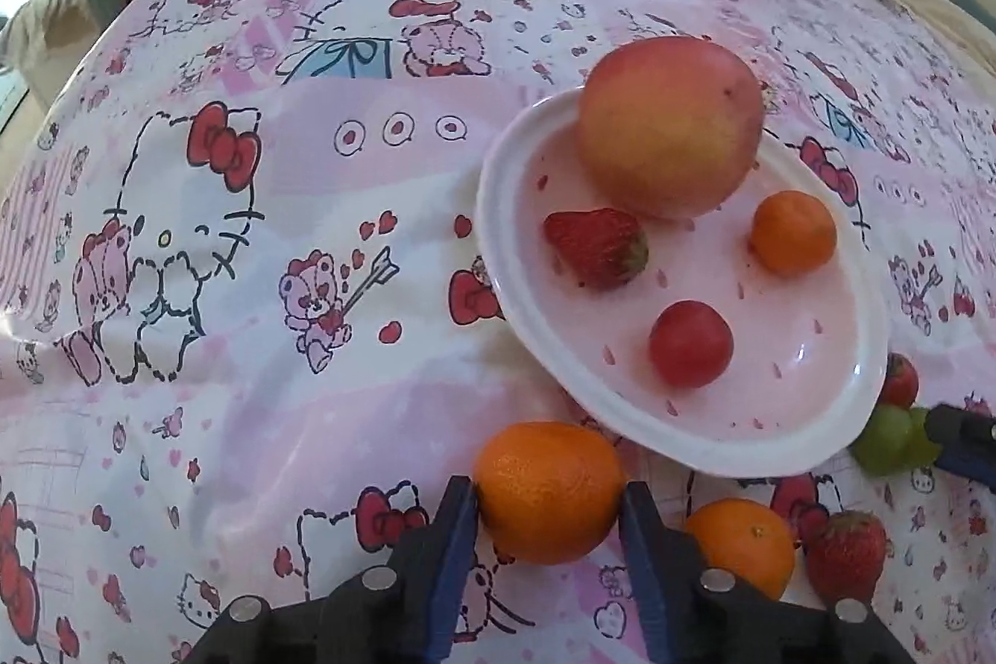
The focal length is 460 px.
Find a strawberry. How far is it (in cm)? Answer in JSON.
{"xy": [603, 246], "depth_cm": 15.8}
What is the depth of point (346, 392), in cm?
14.1
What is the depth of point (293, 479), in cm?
12.3
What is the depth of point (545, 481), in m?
0.112
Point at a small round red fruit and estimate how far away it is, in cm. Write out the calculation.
Location: (690, 346)
Edge pixels: (664, 311), (715, 379)
Size in the image = √((715 - 664)² + (379 - 311)²) = 85 px
Real size ≈ 3.1 cm
Depth = focal length × real size / size in the image = 460 × 3.1 / 85 = 16.8 cm
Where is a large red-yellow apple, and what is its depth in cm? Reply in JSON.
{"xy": [669, 128], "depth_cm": 14.0}
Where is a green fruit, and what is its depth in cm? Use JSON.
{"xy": [880, 444], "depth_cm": 16.3}
